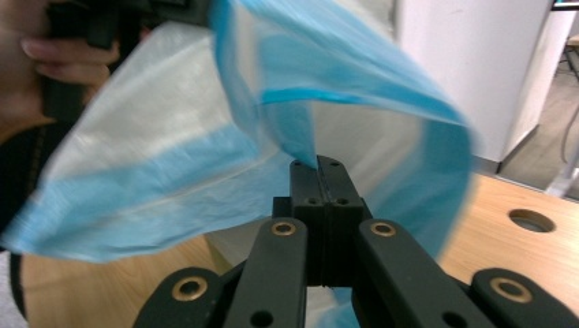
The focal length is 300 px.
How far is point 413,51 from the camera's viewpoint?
171.4cm

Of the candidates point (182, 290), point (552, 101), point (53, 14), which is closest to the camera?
point (182, 290)

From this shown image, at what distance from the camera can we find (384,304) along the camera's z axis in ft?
0.199

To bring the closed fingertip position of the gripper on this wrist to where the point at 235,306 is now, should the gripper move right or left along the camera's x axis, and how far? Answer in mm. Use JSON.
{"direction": "left", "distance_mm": 18}

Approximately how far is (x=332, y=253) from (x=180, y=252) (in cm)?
34.4

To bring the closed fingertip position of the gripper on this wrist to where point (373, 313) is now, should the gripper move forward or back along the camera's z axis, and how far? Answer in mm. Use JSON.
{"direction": "back", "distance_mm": 47}

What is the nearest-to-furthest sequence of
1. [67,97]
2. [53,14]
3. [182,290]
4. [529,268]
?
[182,290], [53,14], [67,97], [529,268]

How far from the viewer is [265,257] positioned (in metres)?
0.061

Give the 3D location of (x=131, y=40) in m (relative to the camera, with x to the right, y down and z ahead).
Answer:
(-0.111, -0.087, 0.208)

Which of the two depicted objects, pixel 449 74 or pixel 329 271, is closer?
pixel 329 271

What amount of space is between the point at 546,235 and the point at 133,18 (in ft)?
1.607

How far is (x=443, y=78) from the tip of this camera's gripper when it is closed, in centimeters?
183.1

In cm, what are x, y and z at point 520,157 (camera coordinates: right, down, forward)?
(139.0, -3.4, 176.5)

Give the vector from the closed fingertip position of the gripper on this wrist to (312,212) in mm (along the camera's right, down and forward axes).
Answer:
(-3, 6, -33)

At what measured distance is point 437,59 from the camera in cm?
164.4

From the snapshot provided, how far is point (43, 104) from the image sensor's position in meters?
0.211

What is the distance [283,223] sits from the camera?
0.073m

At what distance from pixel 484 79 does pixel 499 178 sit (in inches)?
20.88

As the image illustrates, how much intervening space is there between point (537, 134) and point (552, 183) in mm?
766

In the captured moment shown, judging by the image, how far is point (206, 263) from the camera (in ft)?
1.172

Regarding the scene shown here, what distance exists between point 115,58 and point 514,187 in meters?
0.545

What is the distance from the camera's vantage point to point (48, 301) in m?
0.322

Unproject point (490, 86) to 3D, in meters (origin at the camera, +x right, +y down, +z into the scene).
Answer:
(1.043, -0.397, 1.522)

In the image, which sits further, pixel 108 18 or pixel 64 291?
pixel 64 291

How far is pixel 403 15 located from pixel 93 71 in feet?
6.023

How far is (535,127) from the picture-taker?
2004 mm

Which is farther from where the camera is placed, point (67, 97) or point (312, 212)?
point (67, 97)
